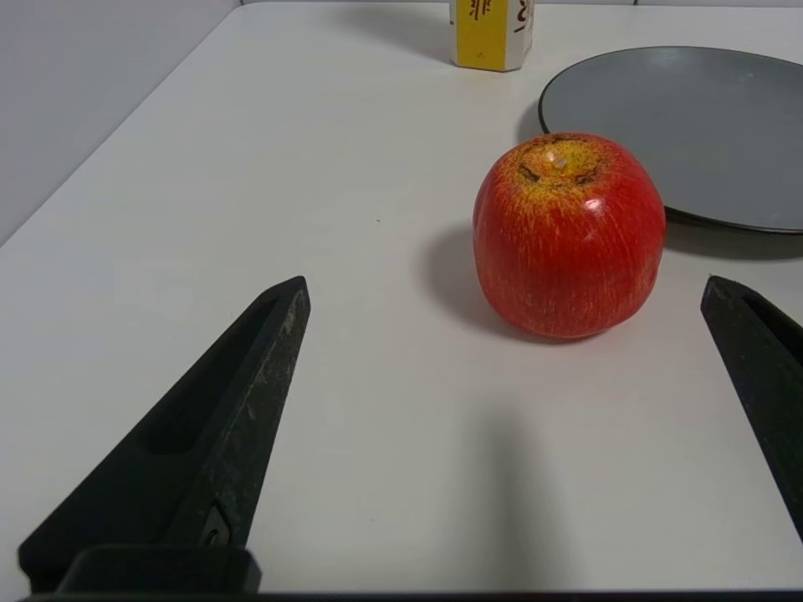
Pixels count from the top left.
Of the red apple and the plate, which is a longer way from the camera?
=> plate
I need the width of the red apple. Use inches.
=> 2.8
